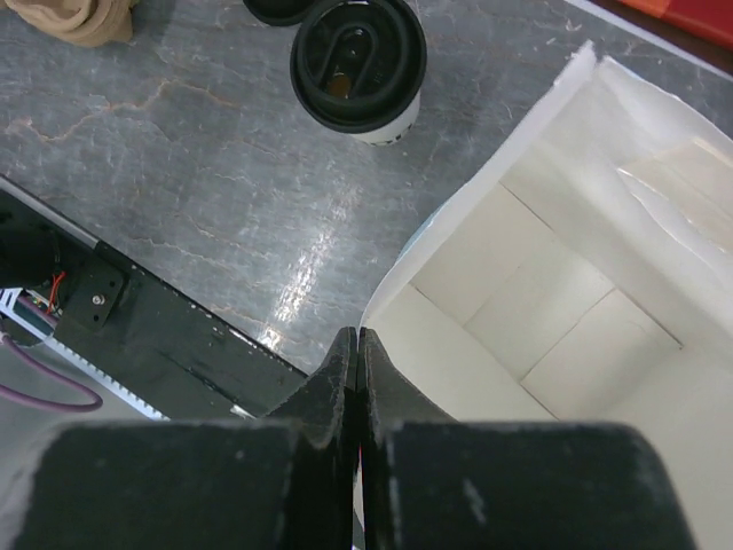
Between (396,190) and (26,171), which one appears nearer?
(396,190)

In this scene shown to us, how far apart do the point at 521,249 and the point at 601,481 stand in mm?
336

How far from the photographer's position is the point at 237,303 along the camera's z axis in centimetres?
43.0

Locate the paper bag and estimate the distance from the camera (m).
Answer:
(549, 287), 0.348 m

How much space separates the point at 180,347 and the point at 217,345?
0.040 m

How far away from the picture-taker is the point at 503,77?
37.2 centimetres

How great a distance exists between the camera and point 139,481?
0.032 meters

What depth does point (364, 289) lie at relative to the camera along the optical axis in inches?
15.92

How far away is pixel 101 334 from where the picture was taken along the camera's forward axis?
0.458 metres

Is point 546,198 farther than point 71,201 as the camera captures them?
No

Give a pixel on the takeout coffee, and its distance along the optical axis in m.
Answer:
[357,67], 0.275 m

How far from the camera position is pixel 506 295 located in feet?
1.166

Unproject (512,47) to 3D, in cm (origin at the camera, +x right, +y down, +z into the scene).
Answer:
(12.3, -19.0, 36.9)

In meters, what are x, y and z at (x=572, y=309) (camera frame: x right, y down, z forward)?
(0.161, 0.026, 0.346)

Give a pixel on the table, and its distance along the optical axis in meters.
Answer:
(172, 149), 0.435 meters

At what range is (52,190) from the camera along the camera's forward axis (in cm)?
46.4

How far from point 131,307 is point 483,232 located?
13.79 inches

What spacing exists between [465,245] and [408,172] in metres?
0.086

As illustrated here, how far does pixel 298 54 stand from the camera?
278mm

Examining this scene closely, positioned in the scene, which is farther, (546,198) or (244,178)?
(244,178)
